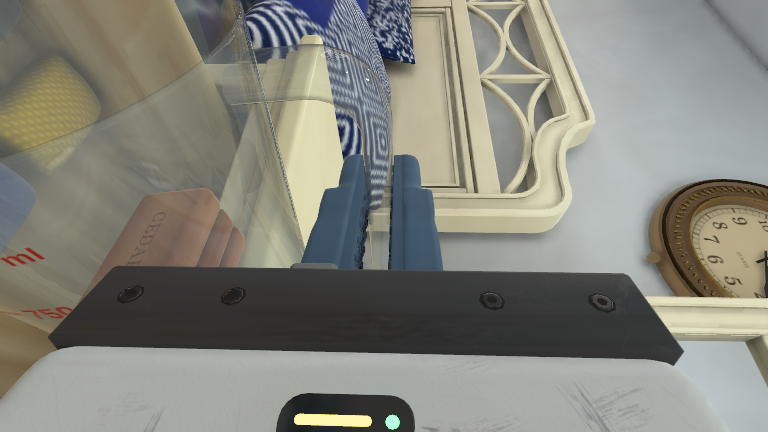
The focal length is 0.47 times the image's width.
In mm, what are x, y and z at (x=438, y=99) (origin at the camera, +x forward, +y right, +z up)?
(1177, 174, 371)

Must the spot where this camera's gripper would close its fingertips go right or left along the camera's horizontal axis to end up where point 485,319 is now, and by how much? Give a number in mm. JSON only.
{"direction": "right", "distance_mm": 19}

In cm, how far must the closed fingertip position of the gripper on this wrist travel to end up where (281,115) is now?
22.8

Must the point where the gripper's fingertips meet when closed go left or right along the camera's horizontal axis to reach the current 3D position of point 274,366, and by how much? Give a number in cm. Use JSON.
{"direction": "left", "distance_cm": 1.7}

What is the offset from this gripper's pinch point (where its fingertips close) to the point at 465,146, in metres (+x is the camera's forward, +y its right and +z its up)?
(0.876, 0.230, 0.177)

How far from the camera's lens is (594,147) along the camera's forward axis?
1.161 metres

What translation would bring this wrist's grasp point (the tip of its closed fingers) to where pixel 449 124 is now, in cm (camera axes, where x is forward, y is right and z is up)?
(94.1, 19.7, 25.6)

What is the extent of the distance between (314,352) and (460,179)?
37.94 inches

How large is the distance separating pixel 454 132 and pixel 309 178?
0.801 meters

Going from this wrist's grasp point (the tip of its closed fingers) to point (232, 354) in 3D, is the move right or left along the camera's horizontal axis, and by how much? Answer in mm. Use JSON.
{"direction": "left", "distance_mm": 24}

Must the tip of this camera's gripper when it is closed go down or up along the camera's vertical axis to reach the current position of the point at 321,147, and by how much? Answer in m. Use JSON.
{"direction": "up", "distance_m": 0.062}

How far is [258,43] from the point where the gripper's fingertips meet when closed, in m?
0.521

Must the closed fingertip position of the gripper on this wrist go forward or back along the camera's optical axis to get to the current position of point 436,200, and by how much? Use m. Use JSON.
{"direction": "forward", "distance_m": 0.771}

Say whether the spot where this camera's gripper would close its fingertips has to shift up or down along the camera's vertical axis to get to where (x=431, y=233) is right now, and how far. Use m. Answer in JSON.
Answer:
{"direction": "down", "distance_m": 0.023}

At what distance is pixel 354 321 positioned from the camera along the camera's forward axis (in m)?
0.067

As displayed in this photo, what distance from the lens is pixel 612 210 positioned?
40.51 inches

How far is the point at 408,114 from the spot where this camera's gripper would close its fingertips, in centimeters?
102.5

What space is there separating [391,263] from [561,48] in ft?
4.699

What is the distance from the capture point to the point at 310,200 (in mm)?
379

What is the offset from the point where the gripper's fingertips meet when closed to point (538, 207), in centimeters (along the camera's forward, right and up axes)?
(75.1, 38.4, 0.3)
